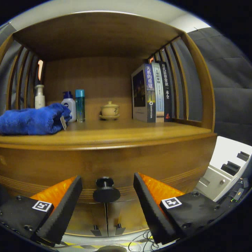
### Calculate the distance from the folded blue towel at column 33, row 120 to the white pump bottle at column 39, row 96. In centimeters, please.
~29.7 centimeters

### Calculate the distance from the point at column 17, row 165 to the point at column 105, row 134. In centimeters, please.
~19.4 centimeters

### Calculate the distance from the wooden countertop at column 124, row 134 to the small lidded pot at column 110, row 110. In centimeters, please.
~26.1 centimeters

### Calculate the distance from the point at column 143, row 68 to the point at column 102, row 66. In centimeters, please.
~24.6 centimeters

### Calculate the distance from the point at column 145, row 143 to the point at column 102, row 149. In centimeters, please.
~6.7 centimeters

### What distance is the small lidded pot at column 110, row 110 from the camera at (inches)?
~17.5 inches

